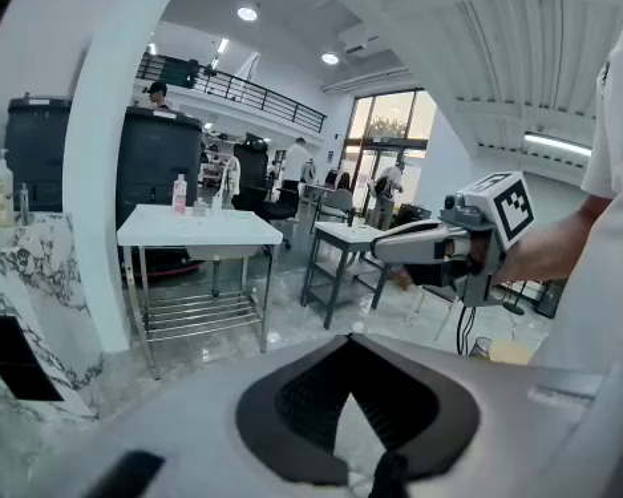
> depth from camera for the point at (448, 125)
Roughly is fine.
I'd estimate 3.68 metres.
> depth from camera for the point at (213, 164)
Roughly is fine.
I'd estimate 5.40 metres.
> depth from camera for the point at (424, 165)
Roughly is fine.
I'd estimate 4.33 metres.
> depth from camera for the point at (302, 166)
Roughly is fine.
I'd estimate 3.56 metres.
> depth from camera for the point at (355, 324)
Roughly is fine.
I'd estimate 1.71 metres.
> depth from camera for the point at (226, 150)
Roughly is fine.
I'd estimate 5.62 metres.
